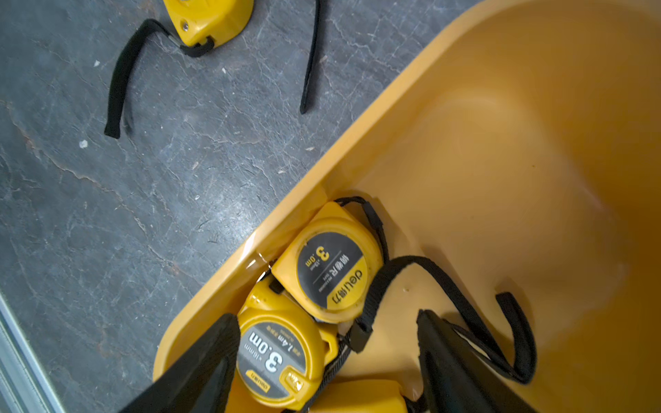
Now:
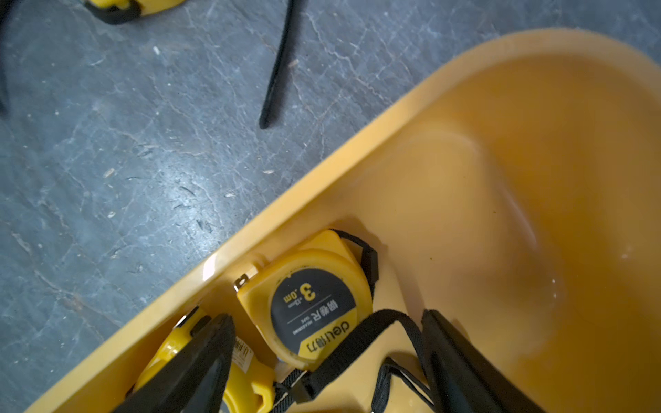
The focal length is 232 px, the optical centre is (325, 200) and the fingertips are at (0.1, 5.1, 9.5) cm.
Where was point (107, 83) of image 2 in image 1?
[193, 100]
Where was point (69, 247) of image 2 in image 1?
[170, 225]
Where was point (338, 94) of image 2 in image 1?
[361, 76]
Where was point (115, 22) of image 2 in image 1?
[198, 55]
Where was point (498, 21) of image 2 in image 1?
out of view
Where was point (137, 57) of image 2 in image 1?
[211, 78]
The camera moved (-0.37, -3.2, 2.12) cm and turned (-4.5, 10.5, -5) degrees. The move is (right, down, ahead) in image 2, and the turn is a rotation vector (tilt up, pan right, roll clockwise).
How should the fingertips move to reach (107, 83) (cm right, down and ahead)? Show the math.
Same point in image 1: (193, 100)
Lens distortion: small
With the camera's turn undone = (193, 100) rotated by (4.5, -10.5, 5) degrees = (134, 46)
Shift in y = 46 − 83 = -37 px
Pixels from centre = 46 − 200 = -154 px
Depth = (focal length × move down − pixels from centre × move ahead) / shift = (232 × (-3.2) − (-154) × 2.12) / (-37) = (-742.4 − (-326.48)) / (-37) = -415.92 / (-37) = 11.2 cm
Right of the camera ≈ -10.6 cm
Down from the camera ≈ -5.3 cm
From the fingertips = (right, down, depth) − fingertips = (-10.6, -5.3, 11.2) − (0.1, 5.1, 9.5) = (-10.7, -10.4, 1.7) cm
Would the fingertips close on that exact spot? no
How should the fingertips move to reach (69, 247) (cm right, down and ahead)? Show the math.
Same point in image 1: (170, 225)
Lens distortion: small
With the camera's turn undone = (170, 225) rotated by (4.5, -10.5, 5) degrees = (99, 191)
Shift in y = 191 − 247 = -56 px
Pixels from centre = 191 − 200 = -9 px
Depth = (focal length × move down − pixels from centre × move ahead) / shift = (232 × (-3.2) − (-9) × 2.12) / (-56) = (-742.4 − (-19.08)) / (-56) = -723.32 / (-56) = 12.9 cm
Right of the camera = (x − centre x) × depth / focal length = (69 − 325) × 12.9 / 232 = -14.2 cm
Down from the camera = (y − centre y) × depth / focal length = (247 − 200) × 12.9 / 232 = 2.6 cm
From the fingertips = (right, down, depth) − fingertips = (-14.2, 2.6, 12.9) − (0.1, 5.1, 9.5) = (-14.3, -2.5, 3.4) cm
Would the fingertips close on that exact spot? no
